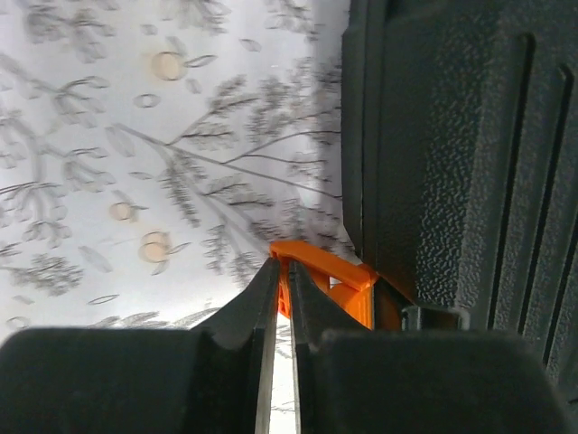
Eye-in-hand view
**Question:** For this image, determine the depth of point <380, 275>. I need it in m. Use a full sentence.
**Answer:** Seen from the camera, point <380, 275> lies at a depth of 0.13 m.

**Question:** What's the depth of point <109, 325> in this frame? I need it in m. Use a full sentence.
**Answer:** From the viewpoint of this photo, point <109, 325> is 0.15 m away.

**Question:** What's the camera's distance to point <97, 94>? I need it in m. Use a full sentence.
**Answer:** The distance from the camera to point <97, 94> is 0.11 m.

**Question:** What's the depth of point <125, 177> in this frame? I need it in m. Use a full sentence.
**Answer:** The z-distance from the camera to point <125, 177> is 0.13 m.

